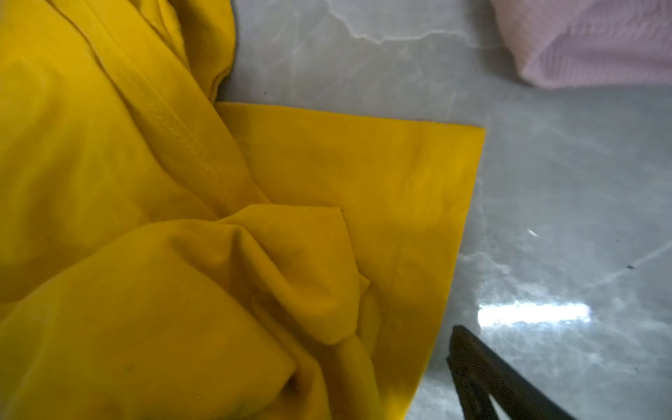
Q1. What lateral and vertical jog brings the TCP onto the line toward the lilac cloth at (577, 42) (m)? No need to be exact. Just the number. Count right and up as positive.
A1. [0.09, 0.10]

Q2. Tell me how much farther the gripper must advance to line up with the lilac cloth at (577, 42). (in m) No need to be exact. Just the number.
A2. 0.04

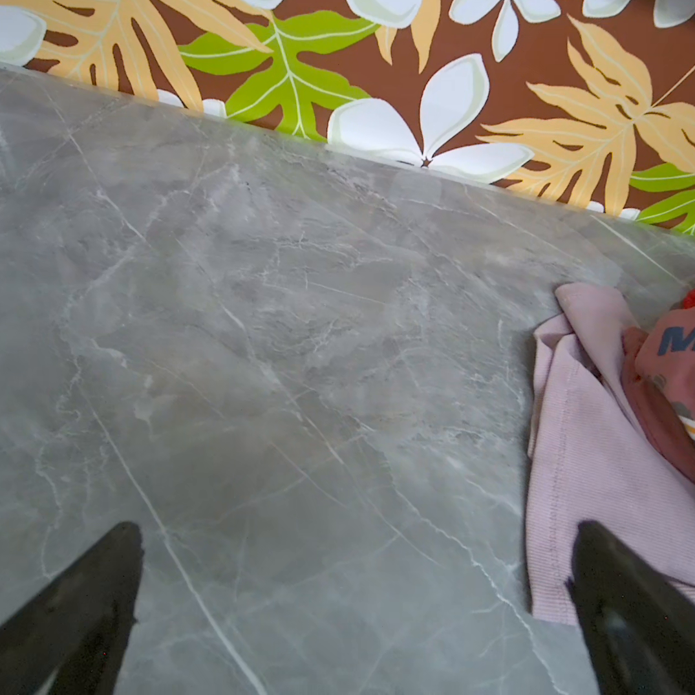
Q3. Tell me how much farther the gripper must advance to line up with the lilac cloth at (601, 475). (in m) No need to be exact. Just the number.
A3. 0.13

